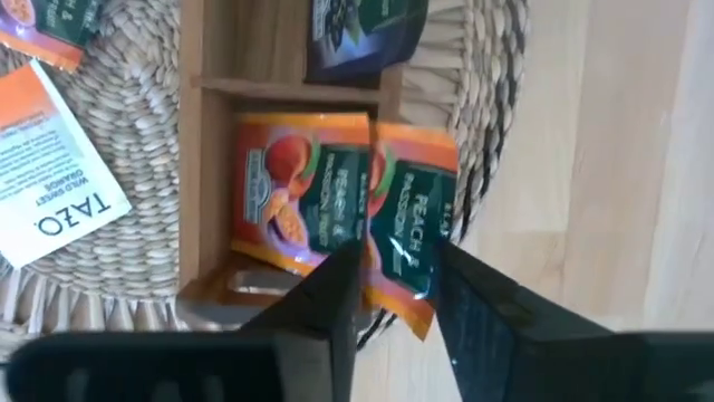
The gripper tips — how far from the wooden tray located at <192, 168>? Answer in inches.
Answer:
3.3 inches
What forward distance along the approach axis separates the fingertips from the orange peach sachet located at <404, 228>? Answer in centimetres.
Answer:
0.5 centimetres
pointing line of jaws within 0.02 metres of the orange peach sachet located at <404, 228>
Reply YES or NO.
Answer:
YES
